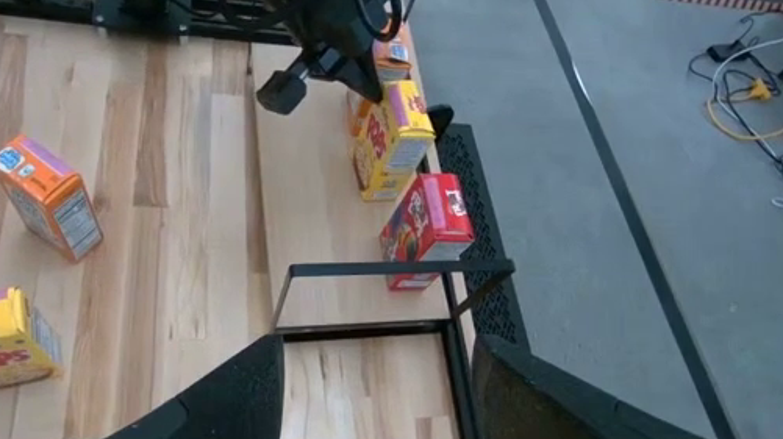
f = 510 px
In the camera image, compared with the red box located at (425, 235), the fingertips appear lower.
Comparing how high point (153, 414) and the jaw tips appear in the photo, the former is lower.
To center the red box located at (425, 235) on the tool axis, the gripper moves 7.6cm to the right and 7.8cm down.
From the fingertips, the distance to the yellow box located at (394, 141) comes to 44.1cm.
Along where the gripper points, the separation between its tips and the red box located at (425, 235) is 36.8cm.
